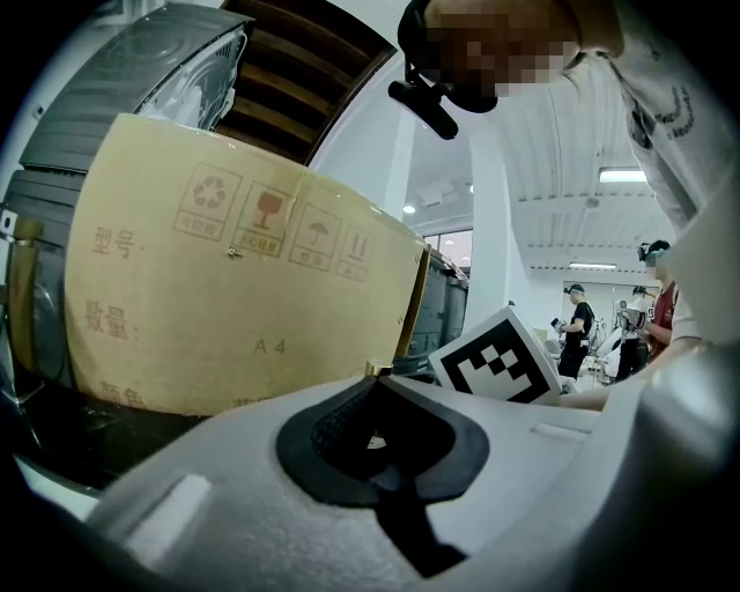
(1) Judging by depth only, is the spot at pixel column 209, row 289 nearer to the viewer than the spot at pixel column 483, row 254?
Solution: yes
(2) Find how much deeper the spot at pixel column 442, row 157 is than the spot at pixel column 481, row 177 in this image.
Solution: approximately 251 cm
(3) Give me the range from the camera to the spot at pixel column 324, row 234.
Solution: approximately 19 cm
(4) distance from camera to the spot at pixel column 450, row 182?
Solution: approximately 430 cm
